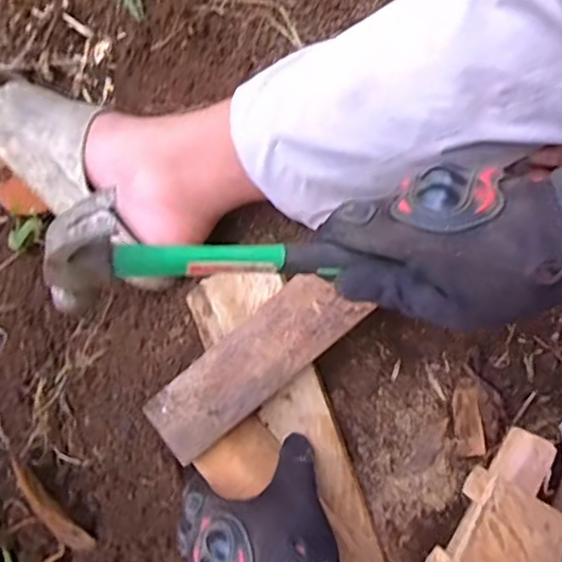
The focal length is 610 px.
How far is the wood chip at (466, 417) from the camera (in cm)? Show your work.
Edge pixels: (461, 378), (473, 457)
Real span ≈ 6.7 cm
Apparent span = √((473 − 461)² + (457 − 378)²) = 80 px
Depth = focal length × real span ÷ apparent span = 610 × 6.7 ÷ 80 = 51.1 cm
